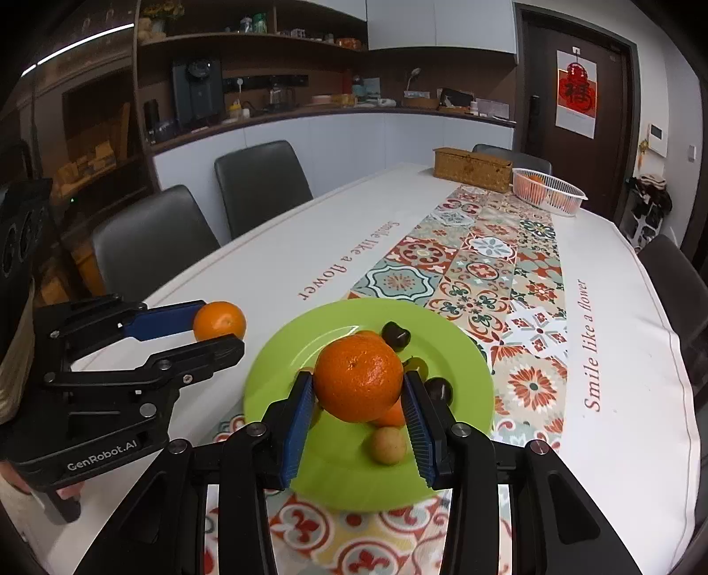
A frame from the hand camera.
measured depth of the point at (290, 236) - 49.5 cm.
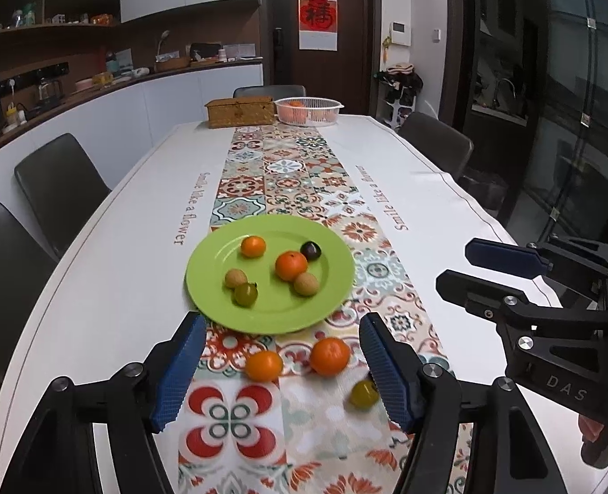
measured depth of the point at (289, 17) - 168.5 cm.
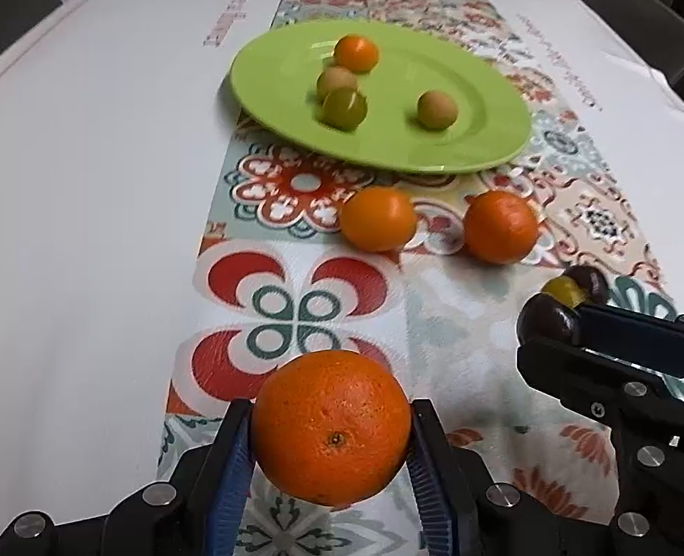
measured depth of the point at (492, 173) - 28.0 cm.
